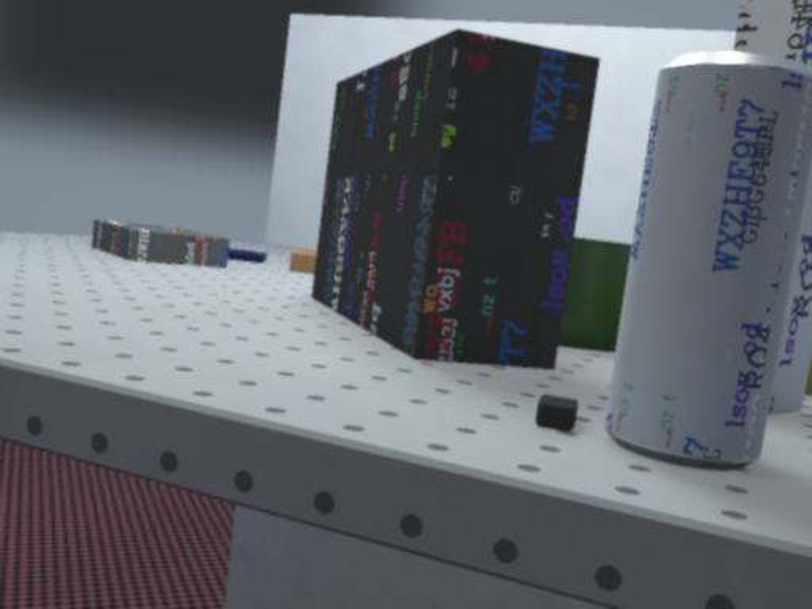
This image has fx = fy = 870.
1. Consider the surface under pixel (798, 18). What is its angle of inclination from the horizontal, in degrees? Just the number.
90
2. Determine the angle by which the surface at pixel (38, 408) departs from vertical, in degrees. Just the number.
0
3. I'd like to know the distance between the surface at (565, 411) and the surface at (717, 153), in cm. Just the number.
10.3
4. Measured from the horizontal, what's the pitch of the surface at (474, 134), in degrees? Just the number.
90
